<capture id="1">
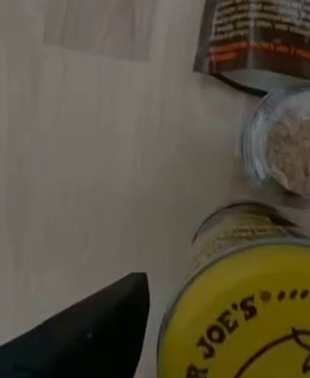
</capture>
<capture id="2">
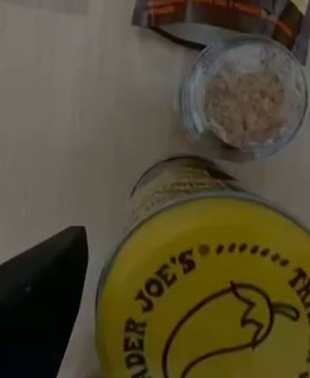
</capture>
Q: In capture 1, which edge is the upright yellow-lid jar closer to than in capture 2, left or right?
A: right
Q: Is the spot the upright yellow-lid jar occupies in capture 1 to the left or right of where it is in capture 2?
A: right
